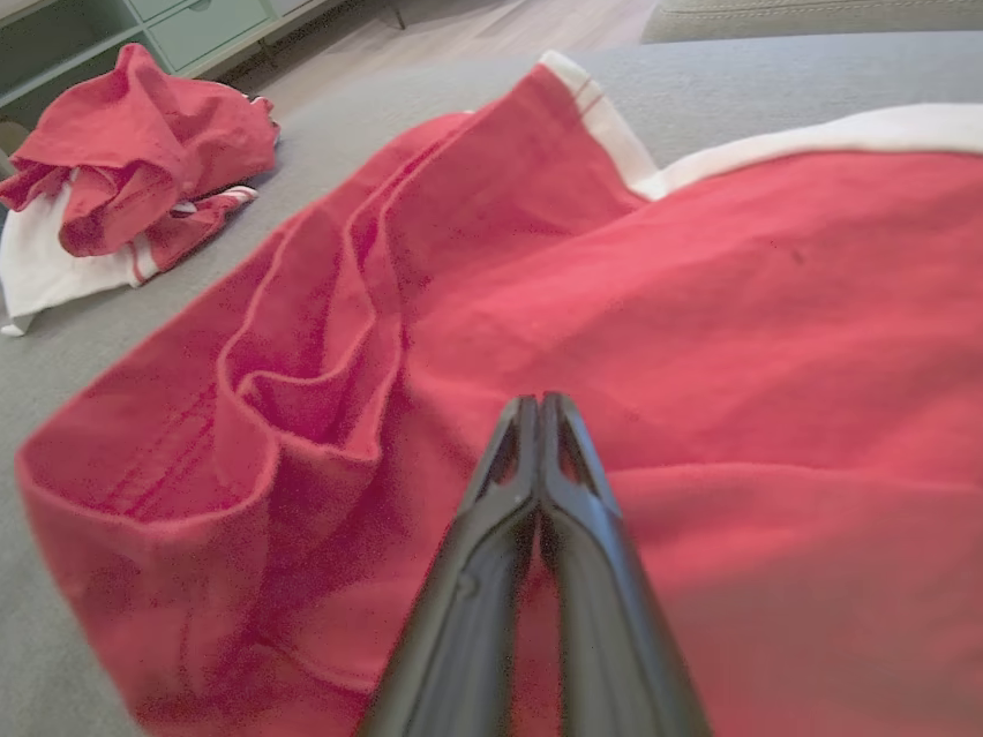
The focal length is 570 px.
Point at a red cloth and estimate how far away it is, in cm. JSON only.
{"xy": [158, 135], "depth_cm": 27.6}
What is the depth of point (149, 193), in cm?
28.0
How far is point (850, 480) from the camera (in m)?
0.082
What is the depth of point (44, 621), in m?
0.181
